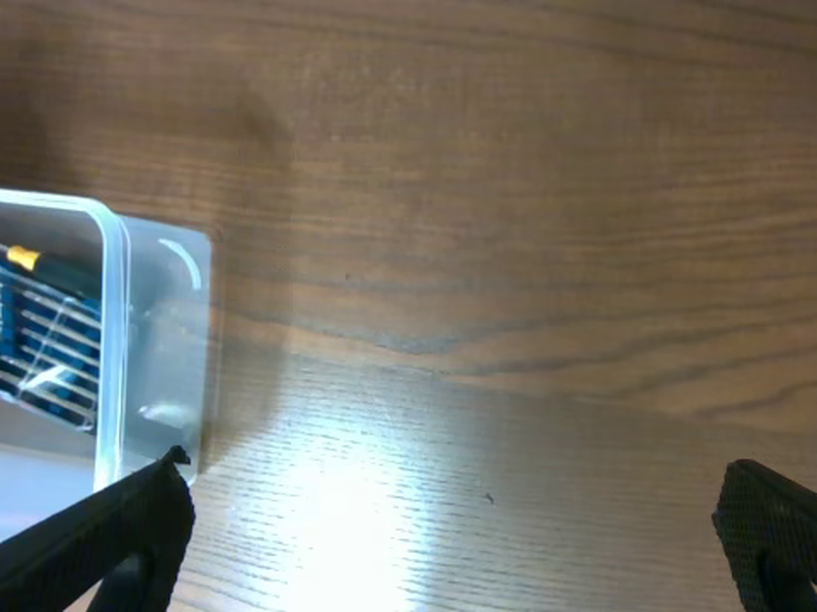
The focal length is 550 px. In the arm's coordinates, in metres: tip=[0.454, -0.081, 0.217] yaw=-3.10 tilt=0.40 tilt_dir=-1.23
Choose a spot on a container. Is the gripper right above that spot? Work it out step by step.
Container: pixel (5, 464)
Spot straight below the gripper: (499, 347)
Offset right in the picture ≈ -0.335 m
Offset up in the picture ≈ -0.089 m
Picture right, in the arm's axes = (cos(yaw), sin(yaw)) = (cos(-3.10), sin(-3.10)) = (-0.999, -0.042)
Picture up, in the arm's axes = (-sin(yaw), cos(yaw)) = (0.042, -0.999)
Move = offset right · picture right + offset up · picture up = -0.335 · (-0.999, -0.042) + (-0.089) · (0.042, -0.999) = (0.331, 0.103) m
Goal = tip + move = (0.454, -0.081) + (0.331, 0.103) = (0.785, 0.022) m
Length of the move = √(0.331² + 0.103²) = 0.347 m
Lined up (within 0.02 m)? 0.347 ≥ 0.02, so no
